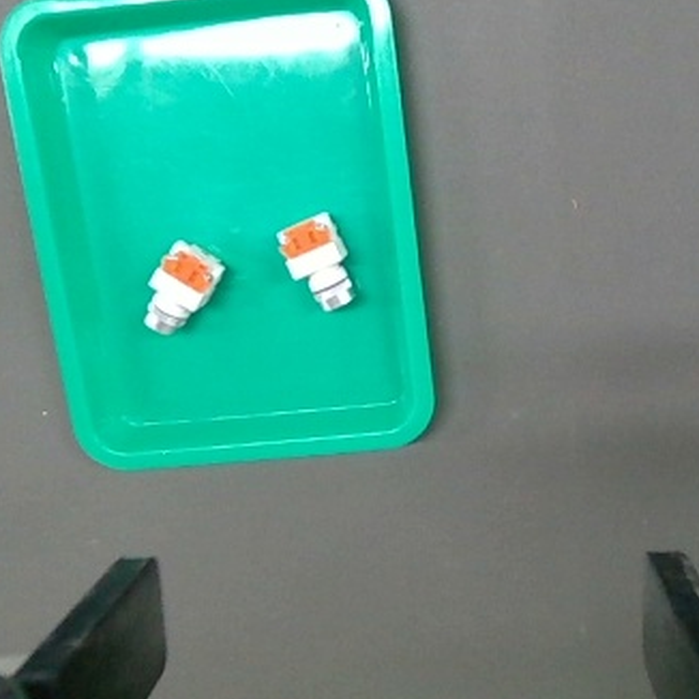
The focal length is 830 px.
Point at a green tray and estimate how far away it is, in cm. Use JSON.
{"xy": [217, 110], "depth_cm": 58.1}
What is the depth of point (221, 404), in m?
0.623
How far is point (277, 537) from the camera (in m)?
0.644
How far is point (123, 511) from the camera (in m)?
0.644
